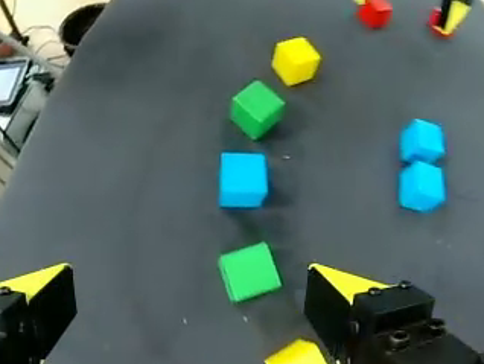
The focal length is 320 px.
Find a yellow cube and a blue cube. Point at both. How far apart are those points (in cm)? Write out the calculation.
Yellow cube: at (294, 57), depth ≈ 27.0 cm
Blue cube: at (244, 186), depth ≈ 21.2 cm
Difference across the image ≈ 12.2 cm
Depth difference = 27.0 − 21.2 = 5.8 cm
Distance = √(difference across the image² + depth difference²) = √(12.2² + 5.8²) = 13.5 cm
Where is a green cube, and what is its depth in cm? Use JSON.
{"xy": [250, 274], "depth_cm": 18.5}
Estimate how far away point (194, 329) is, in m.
0.20
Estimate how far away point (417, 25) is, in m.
0.36
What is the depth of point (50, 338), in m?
0.08
